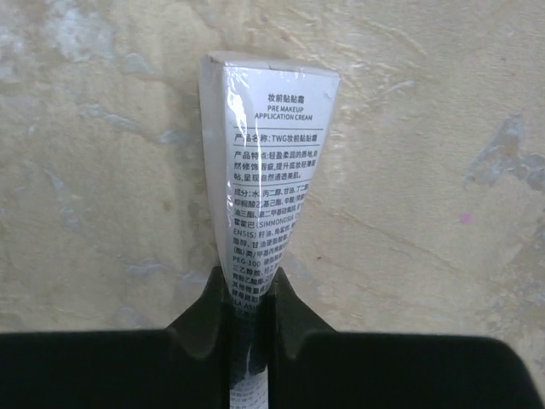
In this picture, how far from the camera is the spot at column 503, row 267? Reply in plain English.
The depth of the spot at column 503, row 267 is 0.190 m.
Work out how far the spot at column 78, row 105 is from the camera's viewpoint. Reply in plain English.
Relative to the camera, the spot at column 78, row 105 sits at a depth of 0.118 m.
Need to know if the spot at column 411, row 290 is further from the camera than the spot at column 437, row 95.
yes
